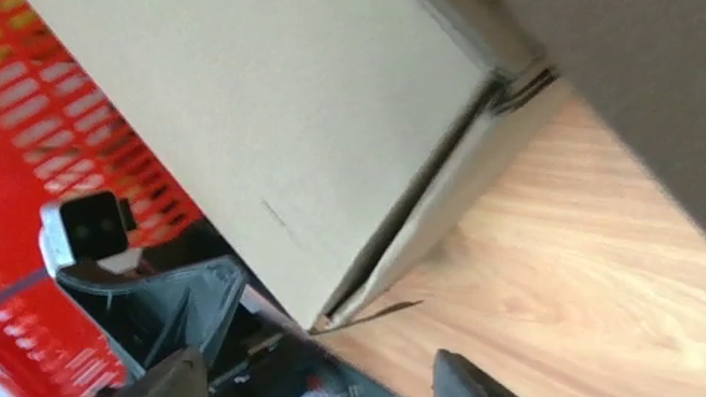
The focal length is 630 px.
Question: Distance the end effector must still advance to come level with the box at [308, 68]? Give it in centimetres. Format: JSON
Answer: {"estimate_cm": 5.2}

